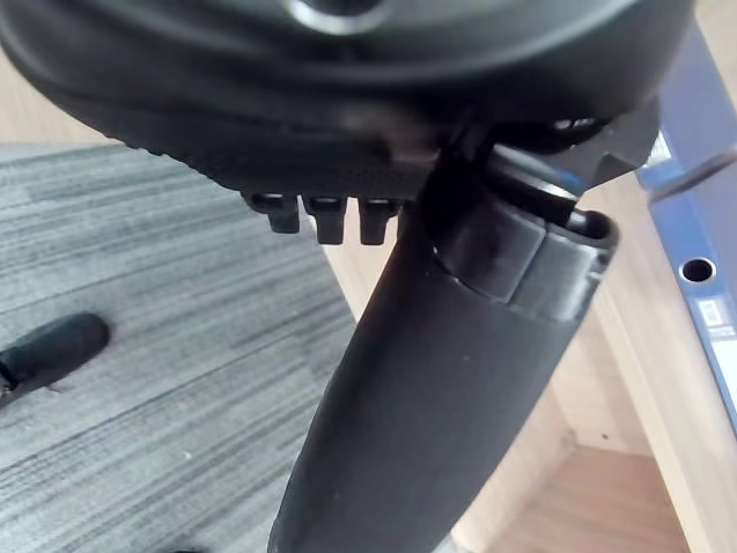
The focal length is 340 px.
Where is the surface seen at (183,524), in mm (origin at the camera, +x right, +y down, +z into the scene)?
(-268, 360, 497)

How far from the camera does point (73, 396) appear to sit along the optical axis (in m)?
0.481

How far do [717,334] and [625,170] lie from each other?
0.399 m

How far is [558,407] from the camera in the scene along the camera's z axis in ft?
2.549

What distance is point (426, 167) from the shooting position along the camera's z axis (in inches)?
2.46

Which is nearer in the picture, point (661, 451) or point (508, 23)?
point (508, 23)

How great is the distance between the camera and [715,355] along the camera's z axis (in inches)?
12.88

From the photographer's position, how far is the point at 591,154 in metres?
0.051

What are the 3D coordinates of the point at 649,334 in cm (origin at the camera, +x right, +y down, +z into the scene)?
(25.1, 5.2, 29.9)

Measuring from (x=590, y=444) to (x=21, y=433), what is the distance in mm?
1008

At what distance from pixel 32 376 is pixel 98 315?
0.107 meters

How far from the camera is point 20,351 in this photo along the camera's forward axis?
43.9 cm

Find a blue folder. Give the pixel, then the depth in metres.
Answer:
(709,230), 0.307 metres

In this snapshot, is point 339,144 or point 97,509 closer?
point 339,144

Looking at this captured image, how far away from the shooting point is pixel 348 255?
666 mm

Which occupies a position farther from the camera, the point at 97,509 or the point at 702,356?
the point at 97,509

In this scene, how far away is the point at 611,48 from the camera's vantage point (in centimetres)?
3.8

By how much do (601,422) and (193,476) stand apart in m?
0.781
